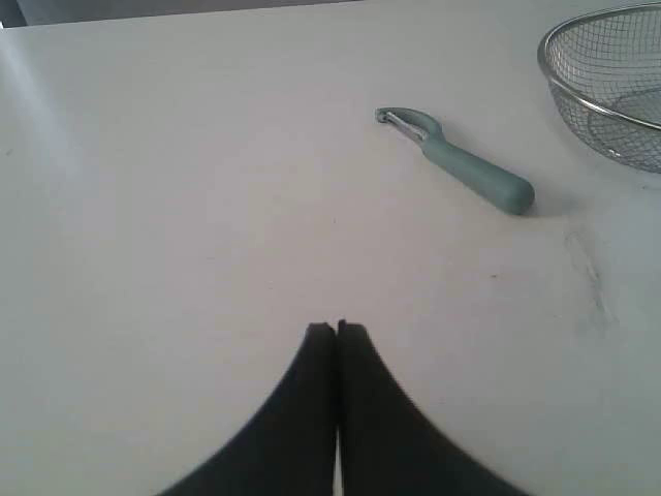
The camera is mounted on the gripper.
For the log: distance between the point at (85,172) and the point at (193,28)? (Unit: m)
approximately 0.303m

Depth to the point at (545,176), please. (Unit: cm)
approximately 37.8cm

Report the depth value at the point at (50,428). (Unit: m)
approximately 0.241m

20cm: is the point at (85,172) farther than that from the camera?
yes

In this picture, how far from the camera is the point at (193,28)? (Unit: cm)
approximately 62.8cm

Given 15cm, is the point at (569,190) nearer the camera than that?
no

